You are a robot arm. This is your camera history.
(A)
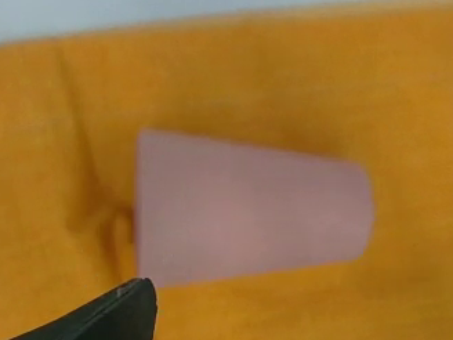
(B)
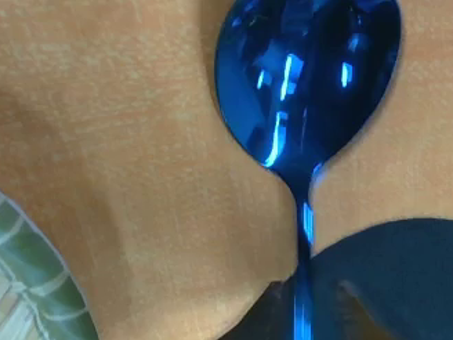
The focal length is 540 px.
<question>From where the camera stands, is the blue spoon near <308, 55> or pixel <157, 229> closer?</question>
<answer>blue spoon near <308, 55></answer>
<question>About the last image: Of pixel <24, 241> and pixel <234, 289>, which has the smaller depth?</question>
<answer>pixel <24, 241></answer>
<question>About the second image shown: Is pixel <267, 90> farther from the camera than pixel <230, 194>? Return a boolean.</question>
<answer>false</answer>
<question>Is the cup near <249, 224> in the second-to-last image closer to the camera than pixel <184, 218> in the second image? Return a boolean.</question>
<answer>false</answer>
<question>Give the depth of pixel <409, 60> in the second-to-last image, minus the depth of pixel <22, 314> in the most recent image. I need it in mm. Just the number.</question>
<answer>247</answer>
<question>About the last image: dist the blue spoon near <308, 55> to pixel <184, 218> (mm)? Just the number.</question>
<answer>50</answer>
